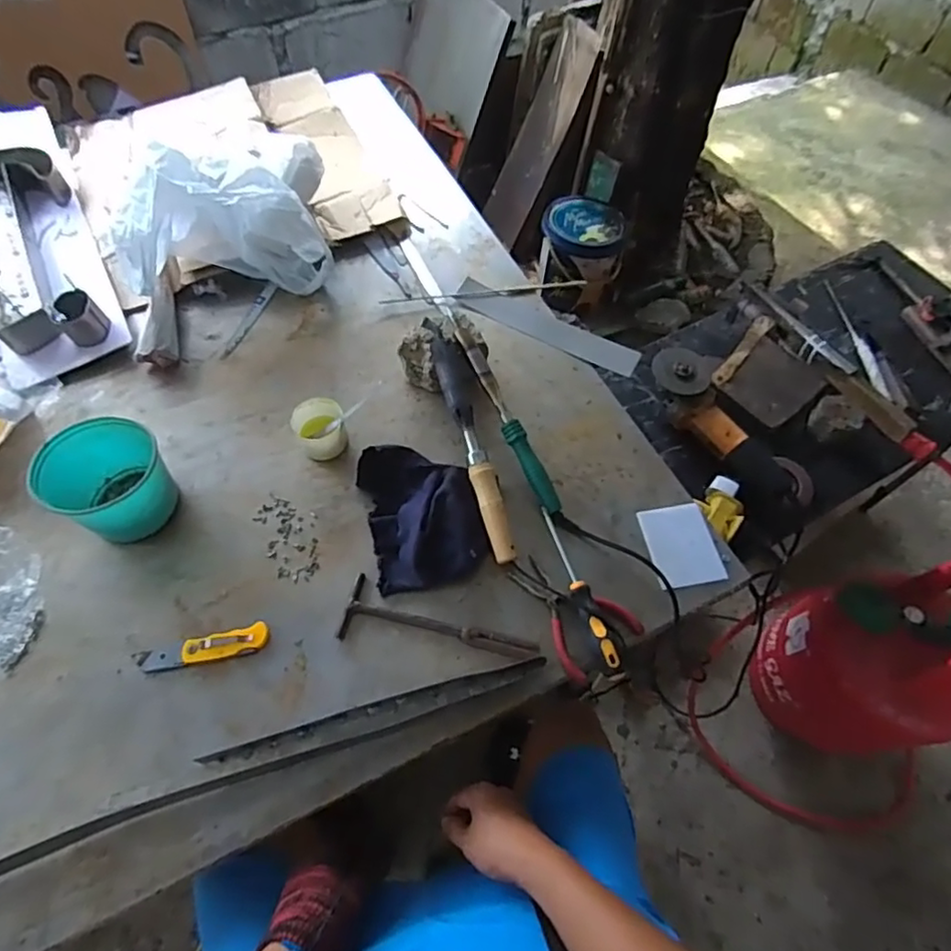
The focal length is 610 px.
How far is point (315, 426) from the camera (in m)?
0.776
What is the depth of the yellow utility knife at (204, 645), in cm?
67.3
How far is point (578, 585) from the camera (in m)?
0.689
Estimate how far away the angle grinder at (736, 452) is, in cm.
97.8
